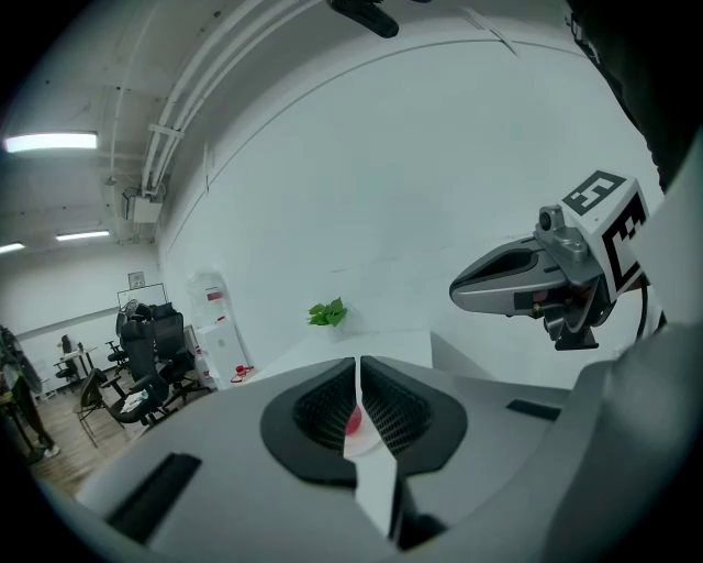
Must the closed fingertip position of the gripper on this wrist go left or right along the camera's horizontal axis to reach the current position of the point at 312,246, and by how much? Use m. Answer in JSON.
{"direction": "left", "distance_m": 0.209}

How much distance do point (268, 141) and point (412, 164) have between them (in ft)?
3.052

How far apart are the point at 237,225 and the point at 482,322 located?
1532mm

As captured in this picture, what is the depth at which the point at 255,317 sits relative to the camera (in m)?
1.079

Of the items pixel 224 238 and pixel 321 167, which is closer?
pixel 321 167

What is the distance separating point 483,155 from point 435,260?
46.9 centimetres

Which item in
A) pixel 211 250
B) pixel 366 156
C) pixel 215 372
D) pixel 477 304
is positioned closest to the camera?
pixel 477 304

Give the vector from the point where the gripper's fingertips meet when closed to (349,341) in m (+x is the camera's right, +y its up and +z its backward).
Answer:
(-0.023, -0.217, -0.596)

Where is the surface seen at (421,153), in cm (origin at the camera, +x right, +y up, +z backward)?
(27.1, 50.7, -53.9)

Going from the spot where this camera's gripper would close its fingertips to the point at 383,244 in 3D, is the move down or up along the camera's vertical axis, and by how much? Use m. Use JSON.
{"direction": "up", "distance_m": 0.199}

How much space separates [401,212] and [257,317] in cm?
111.4

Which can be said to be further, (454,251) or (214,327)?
(214,327)

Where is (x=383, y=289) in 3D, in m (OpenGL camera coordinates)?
(0.129, -0.040, -0.691)

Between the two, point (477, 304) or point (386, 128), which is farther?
point (386, 128)

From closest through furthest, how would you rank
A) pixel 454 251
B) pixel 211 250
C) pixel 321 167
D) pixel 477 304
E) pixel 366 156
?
pixel 477 304, pixel 454 251, pixel 366 156, pixel 321 167, pixel 211 250

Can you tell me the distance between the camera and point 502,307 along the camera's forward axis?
0.110 meters

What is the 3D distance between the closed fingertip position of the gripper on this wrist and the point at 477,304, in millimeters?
108

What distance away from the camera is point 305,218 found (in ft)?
2.581

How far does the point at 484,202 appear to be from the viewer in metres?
0.488

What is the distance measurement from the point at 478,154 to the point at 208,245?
79.81 inches

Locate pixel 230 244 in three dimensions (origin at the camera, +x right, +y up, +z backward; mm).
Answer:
(-948, 274, -1091)

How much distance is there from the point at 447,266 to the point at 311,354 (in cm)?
65.0

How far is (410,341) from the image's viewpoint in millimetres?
593

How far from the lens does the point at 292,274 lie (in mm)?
871

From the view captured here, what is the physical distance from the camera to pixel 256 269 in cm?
99.3

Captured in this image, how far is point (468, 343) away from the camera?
22.86 inches

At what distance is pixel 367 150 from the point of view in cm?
61.6
